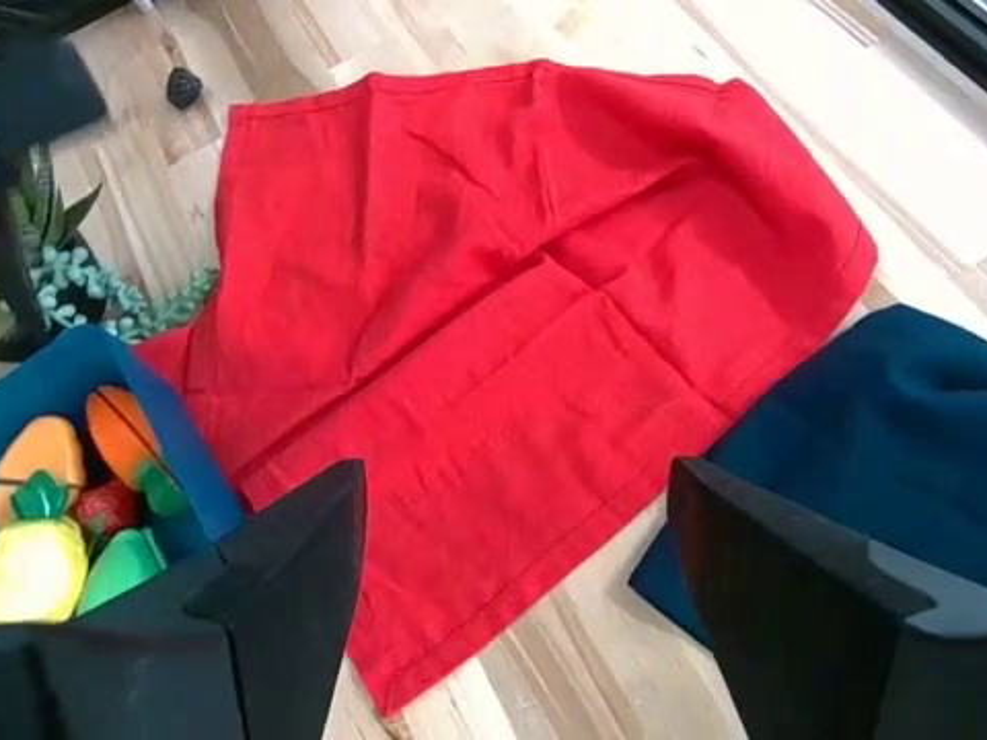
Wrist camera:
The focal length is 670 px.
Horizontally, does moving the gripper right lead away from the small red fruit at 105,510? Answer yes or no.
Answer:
Yes.
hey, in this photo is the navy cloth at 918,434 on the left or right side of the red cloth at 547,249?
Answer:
Right.
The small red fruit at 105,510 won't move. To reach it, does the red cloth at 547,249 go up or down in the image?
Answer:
Down.
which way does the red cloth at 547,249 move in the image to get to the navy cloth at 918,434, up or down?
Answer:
Down.
